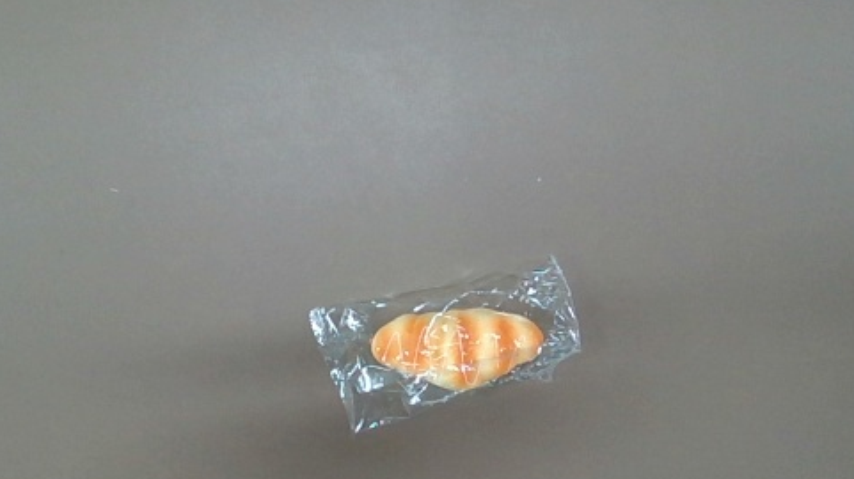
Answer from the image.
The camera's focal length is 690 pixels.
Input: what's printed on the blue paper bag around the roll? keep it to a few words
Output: the bag isn't blue paper, it's clear plastic
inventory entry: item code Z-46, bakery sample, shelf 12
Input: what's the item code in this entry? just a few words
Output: Z-46
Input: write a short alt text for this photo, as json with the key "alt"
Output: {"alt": "a small bread roll in a clear plastic wrapper on a plain grey surface"}
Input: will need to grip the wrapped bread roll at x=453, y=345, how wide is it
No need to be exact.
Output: 6 cm
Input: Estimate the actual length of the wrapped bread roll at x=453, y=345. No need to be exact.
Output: 13 cm
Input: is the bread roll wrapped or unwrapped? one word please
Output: wrapped
